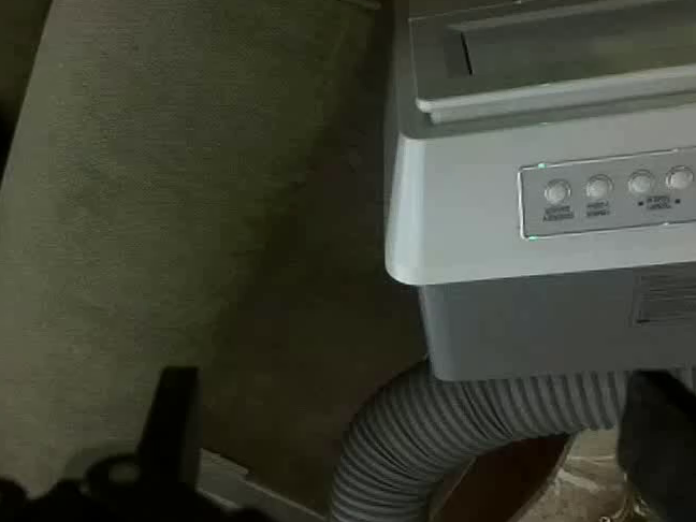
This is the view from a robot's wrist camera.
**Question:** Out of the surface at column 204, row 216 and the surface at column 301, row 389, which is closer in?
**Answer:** the surface at column 204, row 216

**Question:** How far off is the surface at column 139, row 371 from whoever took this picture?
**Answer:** 30.3 inches

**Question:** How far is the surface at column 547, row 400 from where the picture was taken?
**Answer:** 33.5 inches

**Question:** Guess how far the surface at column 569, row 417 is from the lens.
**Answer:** 33.8 inches

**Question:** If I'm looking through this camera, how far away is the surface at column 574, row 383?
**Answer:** 32.9 inches

